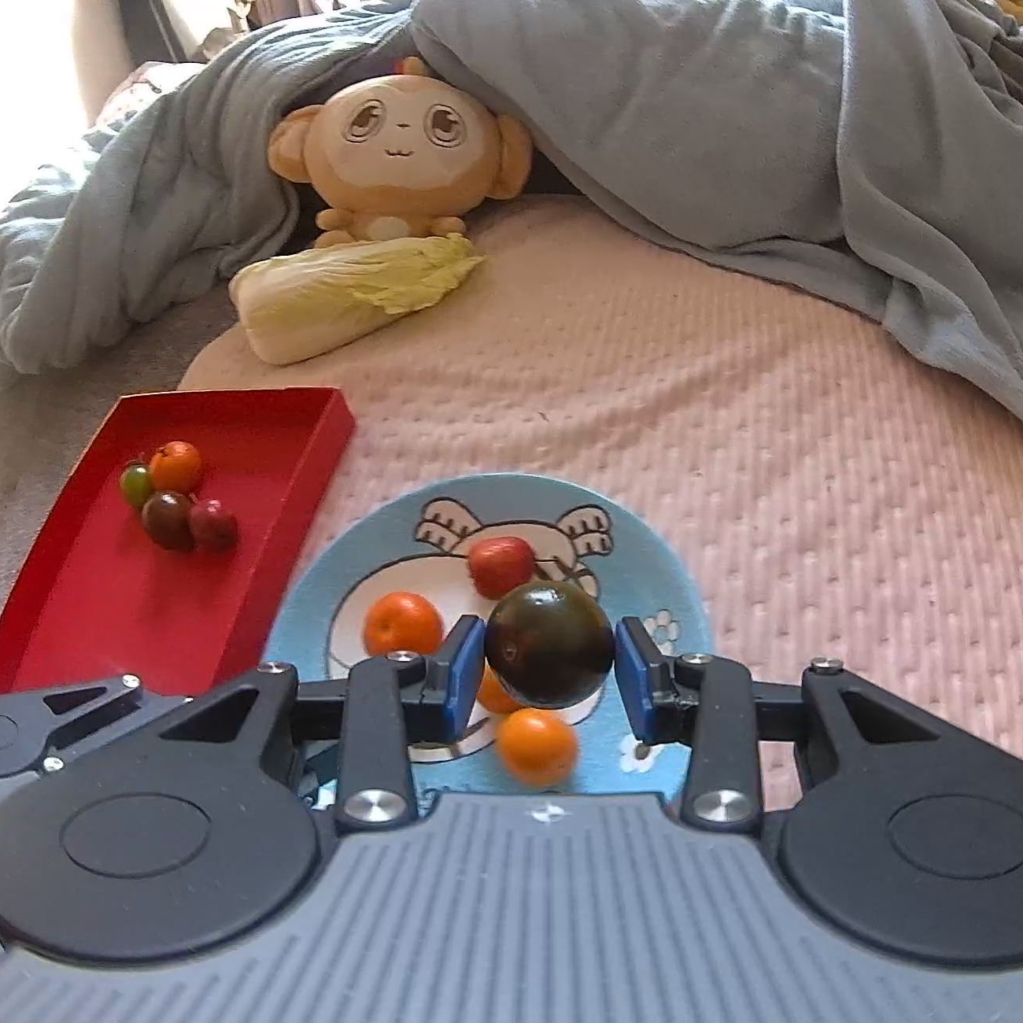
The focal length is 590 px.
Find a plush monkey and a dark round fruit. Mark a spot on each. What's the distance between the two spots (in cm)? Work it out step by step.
Plush monkey: at (395, 150), depth ≈ 40.9 cm
Dark round fruit: at (550, 642), depth ≈ 13.0 cm
Offset in the image plane ≈ 33.6 cm
Depth offset = 40.9 - 13.0 = 27.9 cm
Straight-line distance = √(offset in the image plane² + depth offset²) = √(33.6² + 27.9²) = 43.7 cm
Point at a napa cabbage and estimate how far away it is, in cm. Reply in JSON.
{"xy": [356, 300], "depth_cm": 39.6}
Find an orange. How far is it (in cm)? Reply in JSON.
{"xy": [538, 746], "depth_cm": 21.2}
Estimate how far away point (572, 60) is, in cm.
38.2
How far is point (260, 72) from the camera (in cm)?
42.7
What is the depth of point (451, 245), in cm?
41.9
